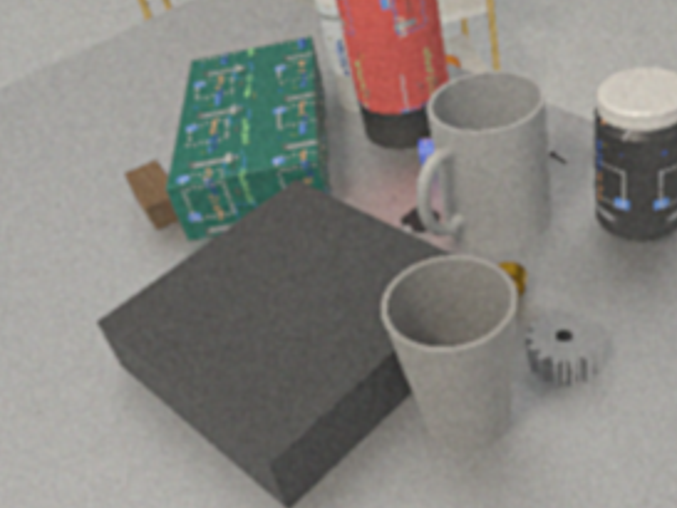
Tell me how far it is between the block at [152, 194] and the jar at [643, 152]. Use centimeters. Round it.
Between the block at [152, 194] and the jar at [643, 152], the distance is 42 cm.
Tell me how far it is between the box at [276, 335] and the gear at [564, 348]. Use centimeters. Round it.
Between the box at [276, 335] and the gear at [564, 348], the distance is 19 cm.
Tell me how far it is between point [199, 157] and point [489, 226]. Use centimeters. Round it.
Between point [199, 157] and point [489, 226], the distance is 26 cm.
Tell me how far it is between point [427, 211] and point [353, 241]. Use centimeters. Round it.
Between point [427, 211] and point [353, 241], the distance is 6 cm.
